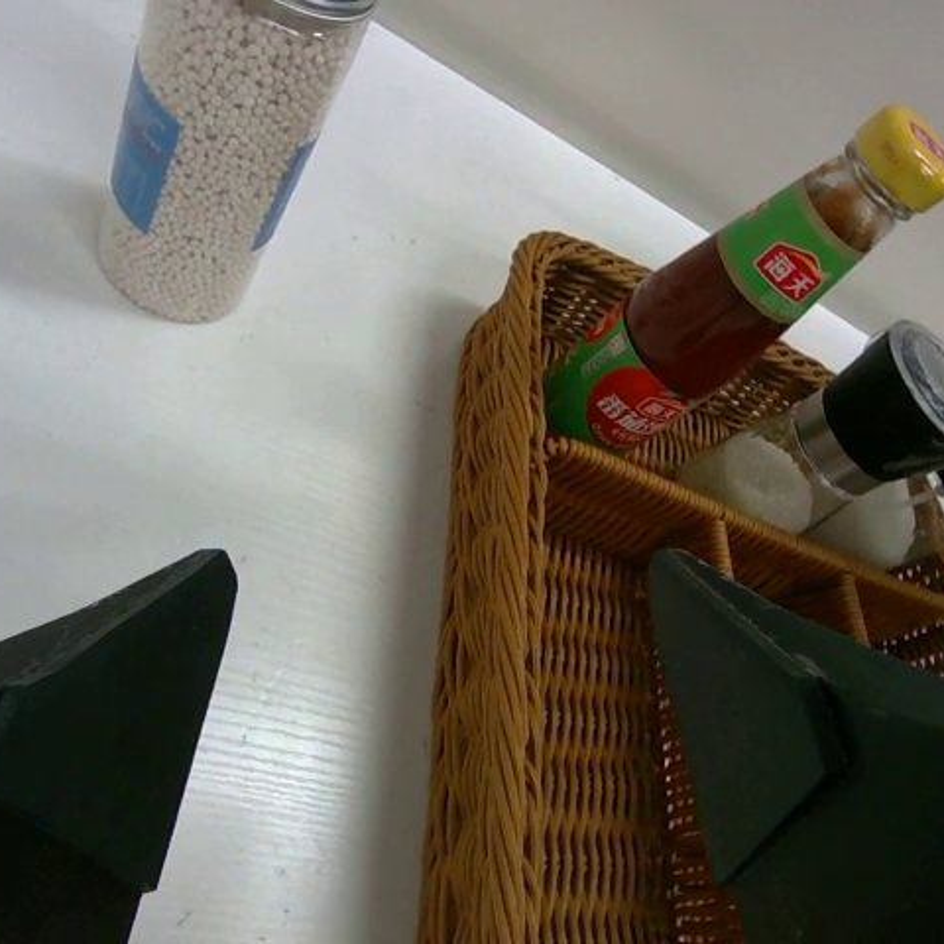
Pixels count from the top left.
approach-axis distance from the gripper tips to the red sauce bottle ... 139 mm
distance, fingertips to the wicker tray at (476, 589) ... 135 mm
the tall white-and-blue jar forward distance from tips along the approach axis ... 146 mm
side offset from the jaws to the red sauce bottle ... right by 92 mm
